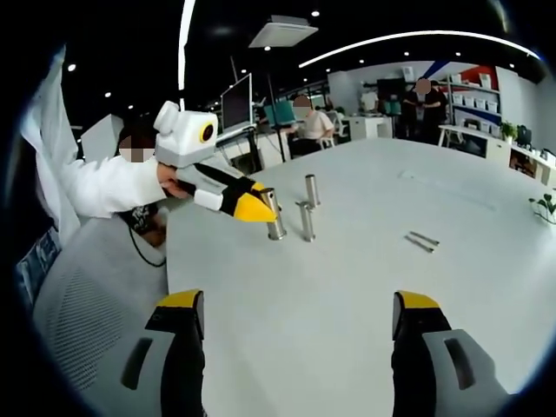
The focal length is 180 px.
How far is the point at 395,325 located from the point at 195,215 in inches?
19.22

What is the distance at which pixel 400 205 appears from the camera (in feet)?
1.02

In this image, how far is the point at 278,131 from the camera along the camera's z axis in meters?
1.89

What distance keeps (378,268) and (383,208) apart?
0.487ft

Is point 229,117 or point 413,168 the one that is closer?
point 413,168

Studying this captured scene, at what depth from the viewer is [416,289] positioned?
16.0cm

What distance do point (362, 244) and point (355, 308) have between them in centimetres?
10.6

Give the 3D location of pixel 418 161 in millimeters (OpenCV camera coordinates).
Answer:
(456, -182, 515)

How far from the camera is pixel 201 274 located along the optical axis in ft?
0.84

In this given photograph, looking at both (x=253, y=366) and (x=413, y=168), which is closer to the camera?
(x=253, y=366)

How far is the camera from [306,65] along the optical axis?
153.96 inches

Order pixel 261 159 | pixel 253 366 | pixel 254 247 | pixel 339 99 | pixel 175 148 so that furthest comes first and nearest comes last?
pixel 339 99 > pixel 261 159 > pixel 254 247 > pixel 175 148 > pixel 253 366

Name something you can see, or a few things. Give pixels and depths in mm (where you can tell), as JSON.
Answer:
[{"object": "held pin", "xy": [275, 218]}, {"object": "cottered pin", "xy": [306, 222], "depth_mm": 263}]

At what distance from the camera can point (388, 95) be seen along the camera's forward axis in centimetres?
295.8

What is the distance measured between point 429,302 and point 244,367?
0.539 ft

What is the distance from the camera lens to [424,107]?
8.185 ft

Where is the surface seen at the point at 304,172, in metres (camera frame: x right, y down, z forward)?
(0.052, -0.128, 0.577)

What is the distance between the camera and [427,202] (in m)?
0.30
